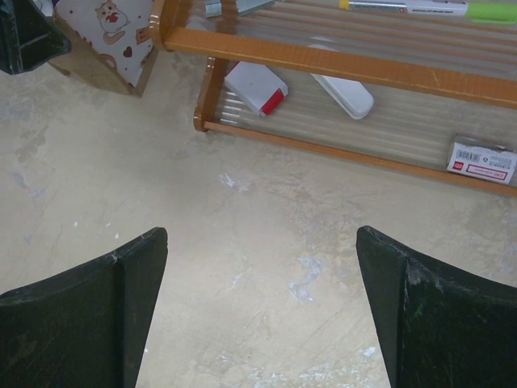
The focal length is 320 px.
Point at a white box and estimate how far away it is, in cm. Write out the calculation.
Pixel: (474, 158)
Opposite edges: (478, 178), (487, 143)
Span in the image = √((487 - 478)² + (178 - 143)²) = 36 px
Physical span ≈ 4.4 cm
Depth = focal length · physical span / span in the image = 320 · 4.4 / 36 = 39.1 cm
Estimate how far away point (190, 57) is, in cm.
46.2
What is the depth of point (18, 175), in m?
0.49
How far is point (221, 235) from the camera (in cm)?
43.1
